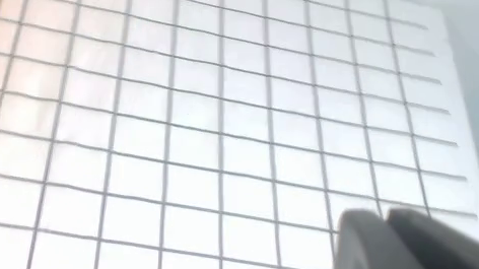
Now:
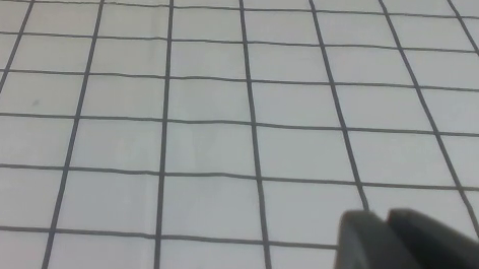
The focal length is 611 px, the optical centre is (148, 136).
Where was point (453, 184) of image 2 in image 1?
out of view
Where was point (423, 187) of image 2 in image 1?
out of view
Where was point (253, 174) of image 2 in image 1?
out of view
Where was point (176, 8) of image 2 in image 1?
[104, 242]
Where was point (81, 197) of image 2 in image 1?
out of view
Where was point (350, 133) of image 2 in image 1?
out of view
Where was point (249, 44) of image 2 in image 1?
out of view
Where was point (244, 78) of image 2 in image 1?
out of view
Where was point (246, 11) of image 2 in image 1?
[164, 253]
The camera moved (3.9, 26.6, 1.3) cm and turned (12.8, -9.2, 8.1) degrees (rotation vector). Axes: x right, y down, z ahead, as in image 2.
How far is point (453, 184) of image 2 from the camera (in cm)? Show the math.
Match in image 1: out of view, so can't triangulate
Estimated depth: about 30.0 cm
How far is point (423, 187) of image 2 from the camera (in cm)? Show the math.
Match in image 1: out of view, so can't triangulate
Estimated depth: about 29.9 cm
